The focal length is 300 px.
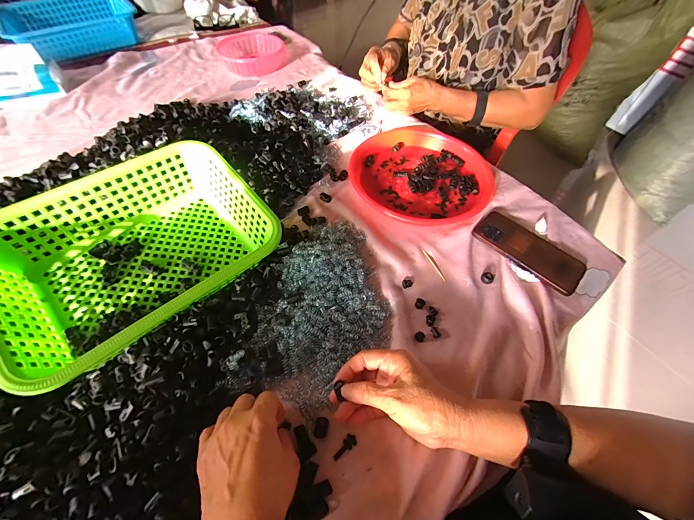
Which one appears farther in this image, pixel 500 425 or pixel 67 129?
pixel 67 129

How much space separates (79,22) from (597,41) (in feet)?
5.697

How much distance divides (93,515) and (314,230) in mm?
386

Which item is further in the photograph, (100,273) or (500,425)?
(100,273)

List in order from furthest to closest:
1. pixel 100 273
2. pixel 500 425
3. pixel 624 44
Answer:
pixel 624 44 → pixel 100 273 → pixel 500 425

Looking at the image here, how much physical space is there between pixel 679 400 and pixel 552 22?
105.3 cm

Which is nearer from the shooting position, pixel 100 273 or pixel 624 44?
pixel 100 273

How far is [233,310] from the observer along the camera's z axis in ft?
1.242

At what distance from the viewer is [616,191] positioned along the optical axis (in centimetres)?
138.1

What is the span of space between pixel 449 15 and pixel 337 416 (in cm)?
80.9

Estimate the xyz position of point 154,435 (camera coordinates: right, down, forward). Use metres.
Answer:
(-0.186, 0.170, 0.294)

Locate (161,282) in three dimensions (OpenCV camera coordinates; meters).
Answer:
(-0.248, 0.030, 0.406)

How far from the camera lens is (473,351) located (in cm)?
38.8

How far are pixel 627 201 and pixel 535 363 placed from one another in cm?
144.8

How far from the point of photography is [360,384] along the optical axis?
31.5 centimetres

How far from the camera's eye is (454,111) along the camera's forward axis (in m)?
0.679

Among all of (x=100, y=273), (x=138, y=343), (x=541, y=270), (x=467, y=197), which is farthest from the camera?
(x=467, y=197)

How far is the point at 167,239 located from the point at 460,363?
17.16 inches

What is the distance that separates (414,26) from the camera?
2.468 feet

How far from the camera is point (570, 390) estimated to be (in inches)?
34.47

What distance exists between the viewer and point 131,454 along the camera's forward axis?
0.282m

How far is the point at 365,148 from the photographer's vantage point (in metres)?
0.588

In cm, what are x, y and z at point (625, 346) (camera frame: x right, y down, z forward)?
(86.5, 26.8, 94.2)
